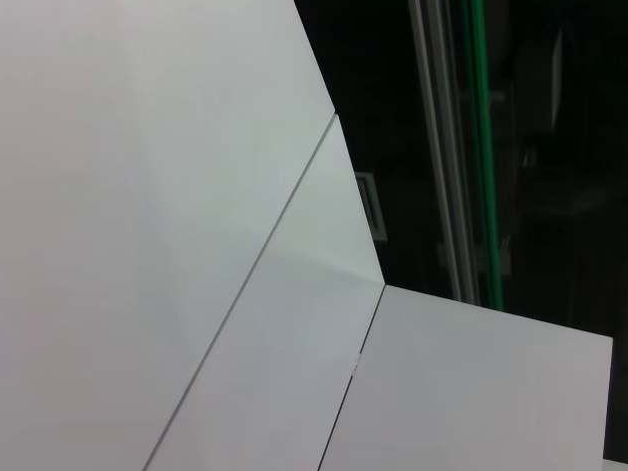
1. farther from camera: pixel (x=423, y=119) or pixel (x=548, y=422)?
pixel (x=423, y=119)
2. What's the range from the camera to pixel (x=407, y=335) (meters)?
1.047 m
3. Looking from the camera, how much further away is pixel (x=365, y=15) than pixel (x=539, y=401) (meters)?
1.185 m
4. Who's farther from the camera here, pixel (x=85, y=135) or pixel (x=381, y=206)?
pixel (x=381, y=206)
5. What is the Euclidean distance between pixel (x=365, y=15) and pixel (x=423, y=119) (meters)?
0.515 m
